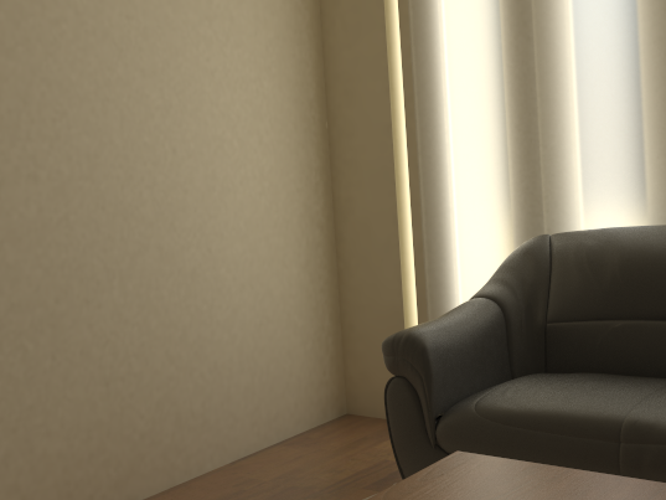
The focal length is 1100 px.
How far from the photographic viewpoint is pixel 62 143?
3.76 metres

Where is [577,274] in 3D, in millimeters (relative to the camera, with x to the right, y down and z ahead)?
(855, 85, 3890)

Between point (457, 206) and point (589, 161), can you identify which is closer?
point (589, 161)

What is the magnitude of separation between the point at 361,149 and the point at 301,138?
10.7 inches

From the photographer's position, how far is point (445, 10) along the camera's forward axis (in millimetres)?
4495

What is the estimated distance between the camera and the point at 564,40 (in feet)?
13.8

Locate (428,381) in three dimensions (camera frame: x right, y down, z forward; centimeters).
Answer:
(30, 42, 355)

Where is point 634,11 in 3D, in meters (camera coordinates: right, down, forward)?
(1.11, -0.88, 4.03)

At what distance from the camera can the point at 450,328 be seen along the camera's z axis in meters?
3.72

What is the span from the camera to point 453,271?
464 cm

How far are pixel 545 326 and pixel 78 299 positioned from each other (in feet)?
5.40

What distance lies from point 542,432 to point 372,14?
2.16m

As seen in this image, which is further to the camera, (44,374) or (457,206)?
(457,206)

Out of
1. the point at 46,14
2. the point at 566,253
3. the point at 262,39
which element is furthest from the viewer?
the point at 262,39

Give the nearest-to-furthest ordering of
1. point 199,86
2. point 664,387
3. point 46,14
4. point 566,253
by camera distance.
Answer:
point 664,387 < point 46,14 < point 566,253 < point 199,86

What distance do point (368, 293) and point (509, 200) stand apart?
33.2 inches

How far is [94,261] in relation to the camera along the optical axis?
3.89 meters

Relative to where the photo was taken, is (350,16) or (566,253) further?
(350,16)

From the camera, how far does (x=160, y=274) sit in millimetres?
4151

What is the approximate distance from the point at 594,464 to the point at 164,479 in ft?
5.64

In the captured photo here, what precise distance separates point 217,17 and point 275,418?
1.70 meters

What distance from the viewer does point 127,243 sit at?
13.2 feet

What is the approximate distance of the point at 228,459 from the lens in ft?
14.7
